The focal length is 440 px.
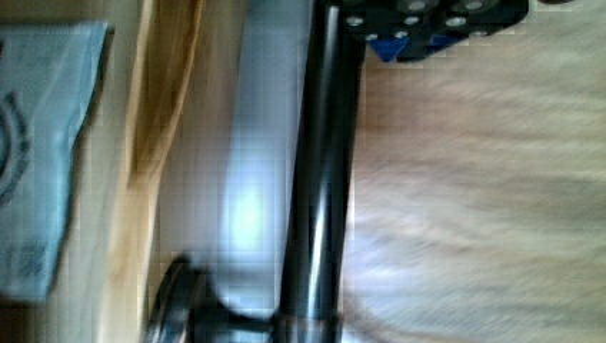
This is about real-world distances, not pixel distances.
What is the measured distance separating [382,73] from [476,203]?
0.083m

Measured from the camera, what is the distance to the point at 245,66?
0.233 metres

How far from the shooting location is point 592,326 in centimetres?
22.1

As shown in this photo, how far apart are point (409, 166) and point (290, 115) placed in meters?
0.068

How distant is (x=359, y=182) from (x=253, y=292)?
78mm

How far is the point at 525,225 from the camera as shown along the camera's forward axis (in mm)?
225

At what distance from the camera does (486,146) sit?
22.9 centimetres

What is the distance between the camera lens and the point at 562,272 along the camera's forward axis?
0.734 ft

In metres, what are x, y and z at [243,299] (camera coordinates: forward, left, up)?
(0.226, 0.034, -0.068)

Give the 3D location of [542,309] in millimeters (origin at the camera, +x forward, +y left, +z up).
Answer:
(222, -117, -72)

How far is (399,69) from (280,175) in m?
0.084

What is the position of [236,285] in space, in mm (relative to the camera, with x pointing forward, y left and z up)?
(226, 38, -61)

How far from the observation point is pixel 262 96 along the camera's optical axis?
0.233m

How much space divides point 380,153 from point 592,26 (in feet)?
0.434

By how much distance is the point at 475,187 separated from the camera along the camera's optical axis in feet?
0.743

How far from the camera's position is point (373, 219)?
0.227 m

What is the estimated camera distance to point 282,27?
0.233 metres

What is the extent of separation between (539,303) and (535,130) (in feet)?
0.288
